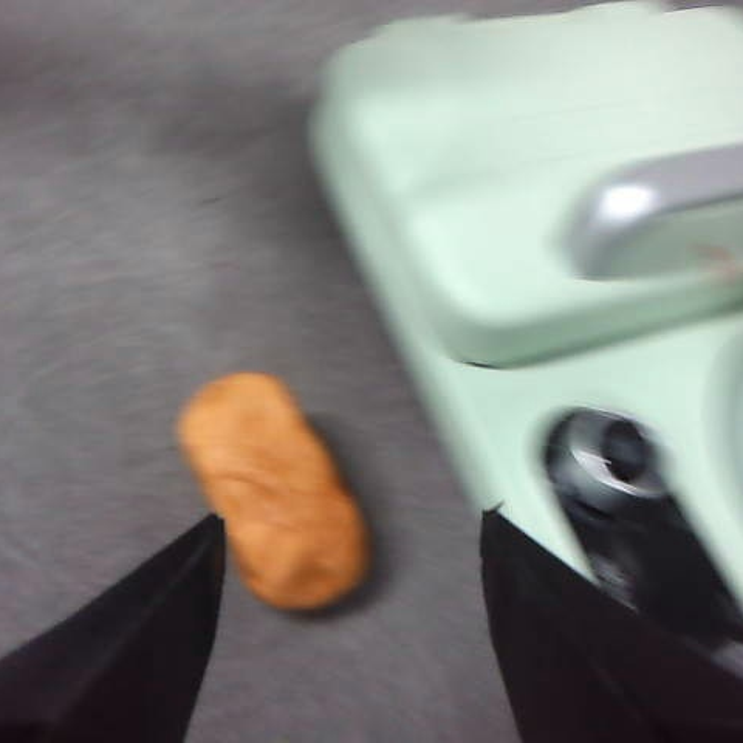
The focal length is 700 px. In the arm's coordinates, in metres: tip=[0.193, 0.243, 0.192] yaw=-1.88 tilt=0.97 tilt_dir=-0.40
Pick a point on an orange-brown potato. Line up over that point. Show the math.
Orange-brown potato: pixel (296, 530)
Where the gripper would land: (290, 697)
Error right in the picture: about -0.003 m
Error up in the picture: about 0.049 m
Picture right, in the arm's axes = (cos(yaw), sin(yaw)) = (cos(-1.88), sin(-1.88)) = (-0.304, -0.953)
Picture up, in the arm's axes = (-sin(yaw), cos(yaw)) = (0.953, -0.304)
Move = error right * picture right + error up * picture up = -0.003 * (-0.304, -0.953) + 0.049 * (0.953, -0.304) = (0.048, -0.012) m
New position = tip + move = (0.193, 0.243) + (0.048, -0.012) = (0.241, 0.231) m
Length of the move = sqrt(0.048^2 + (-0.012)^2) = 0.049 m
Already lined up (within 0.02 m)? 0.049 >= 0.02, so no
